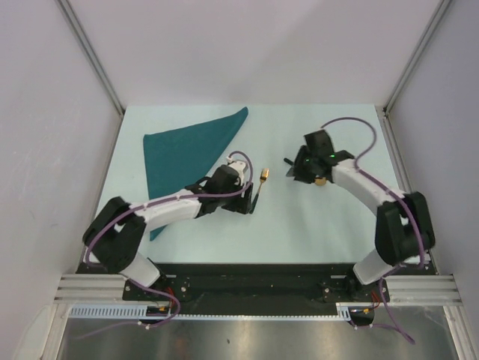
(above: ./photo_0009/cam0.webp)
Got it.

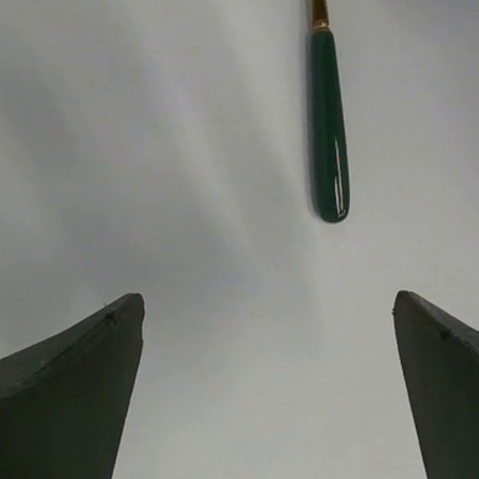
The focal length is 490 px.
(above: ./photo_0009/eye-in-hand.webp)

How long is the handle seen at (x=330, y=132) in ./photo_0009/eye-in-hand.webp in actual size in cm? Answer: 8.3 cm
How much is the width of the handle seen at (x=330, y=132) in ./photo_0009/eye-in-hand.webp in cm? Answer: 1.4 cm
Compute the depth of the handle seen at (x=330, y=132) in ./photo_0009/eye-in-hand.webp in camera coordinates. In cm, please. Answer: 21.2 cm
